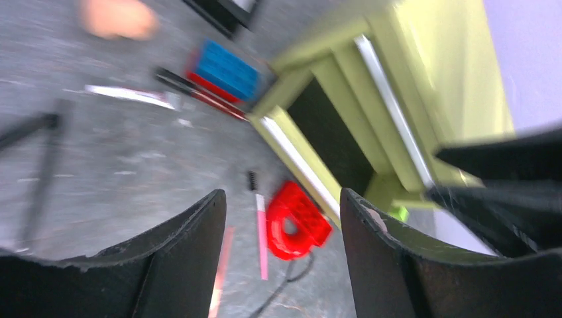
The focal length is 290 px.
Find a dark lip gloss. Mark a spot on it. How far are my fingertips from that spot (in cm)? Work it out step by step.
Where the fingertips would meet: at (281, 195), depth ≈ 14.9 cm
Dark lip gloss: at (164, 76), depth ≈ 27.1 cm
Forward = object depth − fingertip depth = 27.1 − 14.9 = 12.2 cm
Right of the fingertips ≈ -11.3 cm
Down from the fingertips ≈ -9.8 cm
Distance = √(forward² + right² + down²) = √(12.2² + (-11.3)² + (-9.8)²) = 19.3 cm
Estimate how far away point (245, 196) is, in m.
0.338
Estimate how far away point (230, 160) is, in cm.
32.7
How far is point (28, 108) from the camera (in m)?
0.214
